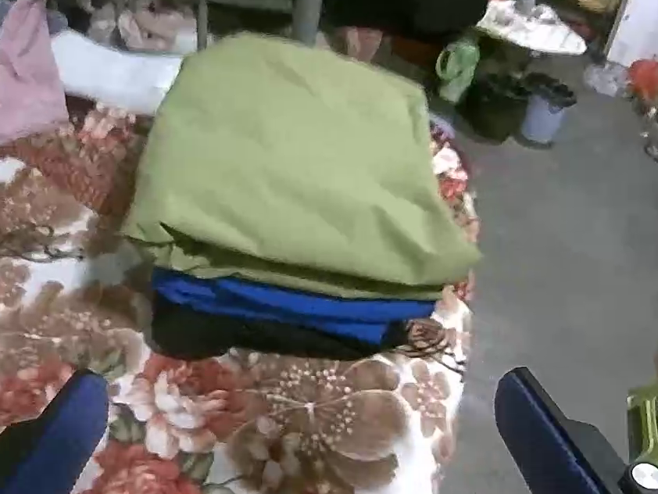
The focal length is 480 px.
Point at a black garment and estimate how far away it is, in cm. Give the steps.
Position in the image: (185, 334)
Endpoints: (152, 325), (379, 351)
Size in the image = sqrt((379 - 152)^2 + (351 - 325)^2) = 228 px
Actual size ≈ 24.8 cm
Depth = focal length * actual size / size in the image = 480 * 24.8 / 228 = 52.2 cm
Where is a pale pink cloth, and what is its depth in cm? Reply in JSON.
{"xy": [29, 101], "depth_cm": 78.6}
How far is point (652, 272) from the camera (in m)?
1.554
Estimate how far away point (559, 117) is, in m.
1.979
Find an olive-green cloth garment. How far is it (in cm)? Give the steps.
Position in the image: (285, 164)
Endpoints: (147, 145), (437, 184)
Size in the image = sqrt((437 - 147)^2 + (184 - 145)^2) = 293 px
Actual size ≈ 28.6 cm
Depth = focal length * actual size / size in the image = 480 * 28.6 / 293 = 46.9 cm
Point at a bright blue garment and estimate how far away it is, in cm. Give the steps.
Position in the image: (242, 298)
Endpoints: (155, 292), (399, 321)
Size in the image = sqrt((399 - 155)^2 + (321 - 292)^2) = 246 px
Actual size ≈ 24.2 cm
Depth = focal length * actual size / size in the image = 480 * 24.2 / 246 = 47.2 cm
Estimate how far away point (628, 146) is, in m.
2.285
